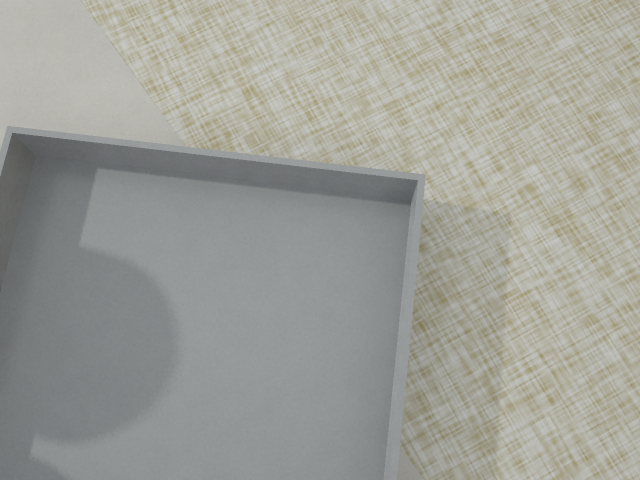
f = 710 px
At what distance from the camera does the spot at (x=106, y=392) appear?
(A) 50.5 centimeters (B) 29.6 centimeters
(B)
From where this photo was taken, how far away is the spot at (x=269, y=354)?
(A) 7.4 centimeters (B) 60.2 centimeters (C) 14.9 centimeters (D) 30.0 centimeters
(D)
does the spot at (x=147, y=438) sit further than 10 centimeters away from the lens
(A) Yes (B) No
(A)
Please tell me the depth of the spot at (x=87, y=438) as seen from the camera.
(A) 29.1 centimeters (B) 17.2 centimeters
(A)
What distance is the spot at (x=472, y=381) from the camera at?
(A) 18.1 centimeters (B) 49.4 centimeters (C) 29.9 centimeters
(C)
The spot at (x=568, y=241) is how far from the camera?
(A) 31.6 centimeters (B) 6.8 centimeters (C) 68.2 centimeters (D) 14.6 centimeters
(A)
